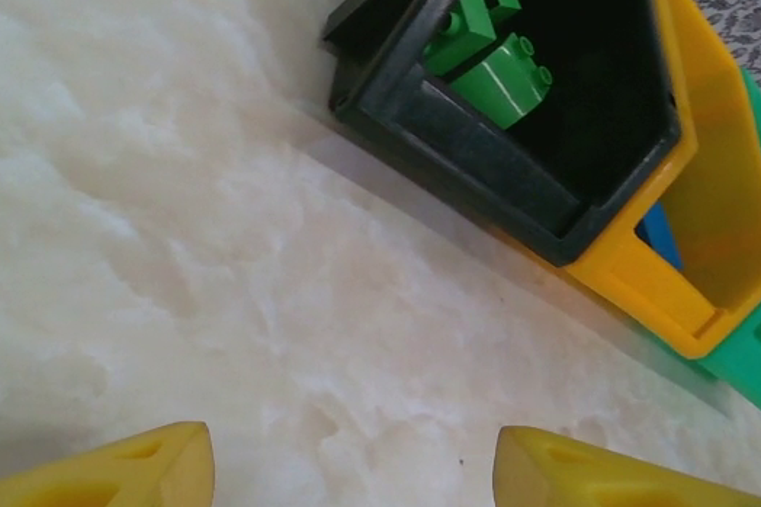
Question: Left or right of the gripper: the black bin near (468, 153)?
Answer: right

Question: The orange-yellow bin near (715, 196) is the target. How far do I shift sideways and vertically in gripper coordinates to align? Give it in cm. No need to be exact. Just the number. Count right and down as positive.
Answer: [20, 4]

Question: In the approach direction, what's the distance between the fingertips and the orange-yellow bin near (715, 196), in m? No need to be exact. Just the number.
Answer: 0.23

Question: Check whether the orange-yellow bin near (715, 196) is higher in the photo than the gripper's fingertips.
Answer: yes

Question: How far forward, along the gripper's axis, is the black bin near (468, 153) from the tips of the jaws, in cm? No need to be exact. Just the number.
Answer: 12

